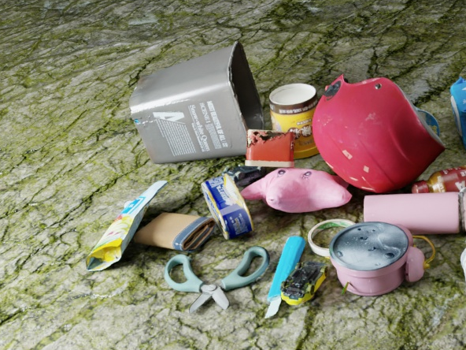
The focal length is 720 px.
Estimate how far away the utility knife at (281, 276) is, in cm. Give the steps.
Edges: (299, 236), (265, 317)
True span parallel to the image plane ≈ 13.4 cm
Apparent span = √((299 - 265)² + (317 - 236)²) = 88 px
Distance = focal length · true span / apparent span = 720 · 13.4 / 88 = 109.6 cm
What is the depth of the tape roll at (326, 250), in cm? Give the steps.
Edges: (345, 218), (317, 254)
True span parallel to the image plane ≈ 7.3 cm
Apparent span = √((345 - 317)² + (254 - 218)²) = 46 px
Distance = focal length · true span / apparent span = 720 · 7.3 / 46 = 114.3 cm
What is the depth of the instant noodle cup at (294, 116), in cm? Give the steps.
Edges: (295, 83), (296, 159)
True span parallel to the image plane ≈ 14.9 cm
Apparent span = √((296 - 295)² + (159 - 83)²) = 76 px
Distance = focal length · true span / apparent span = 720 · 14.9 / 76 = 141.2 cm
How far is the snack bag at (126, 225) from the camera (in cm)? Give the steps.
Edges: (160, 180), (93, 271)
True span parallel to the image plane ≈ 19.2 cm
Apparent span = √((160 - 93)² + (271 - 180)²) = 113 px
Distance = focal length · true span / apparent span = 720 · 19.2 / 113 = 122.3 cm
